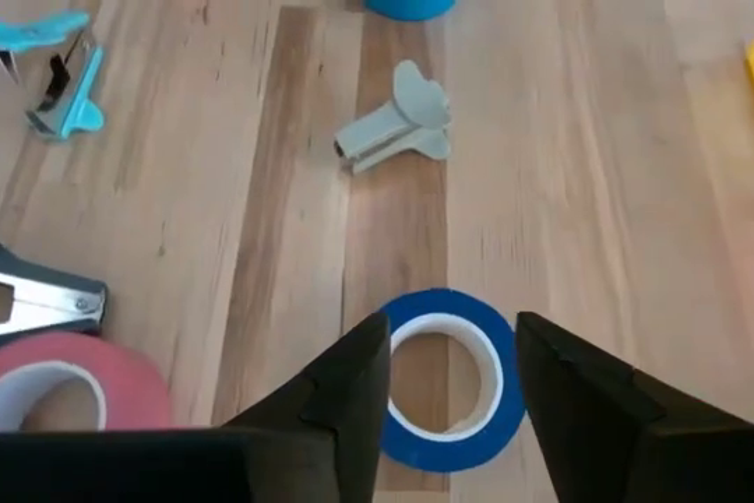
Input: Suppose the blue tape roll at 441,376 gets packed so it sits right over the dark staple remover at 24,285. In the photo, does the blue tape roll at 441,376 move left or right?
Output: Left
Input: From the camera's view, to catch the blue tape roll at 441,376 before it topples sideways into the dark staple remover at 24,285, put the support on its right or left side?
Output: Left
